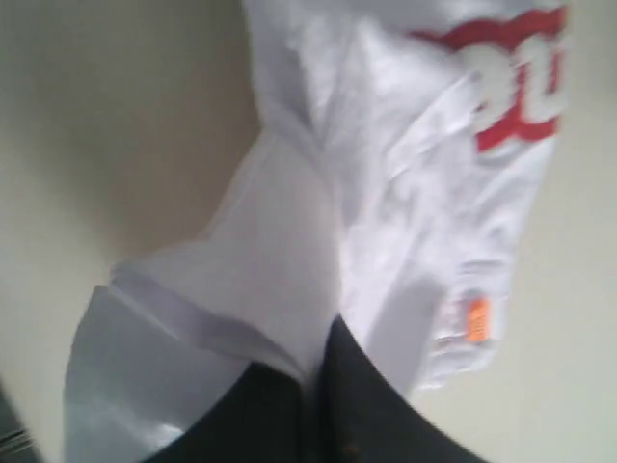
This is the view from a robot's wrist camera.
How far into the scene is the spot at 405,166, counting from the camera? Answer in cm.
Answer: The spot at 405,166 sits about 26.6 cm away.
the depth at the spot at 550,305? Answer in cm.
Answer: I'd estimate 42.4 cm.
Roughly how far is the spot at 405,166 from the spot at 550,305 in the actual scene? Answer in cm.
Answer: 25.0 cm
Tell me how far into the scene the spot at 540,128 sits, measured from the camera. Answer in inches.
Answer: Looks like 11.4 in.
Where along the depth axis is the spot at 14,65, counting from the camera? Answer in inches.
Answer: It's roughly 7.4 in from the lens.
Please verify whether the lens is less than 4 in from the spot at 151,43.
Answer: no
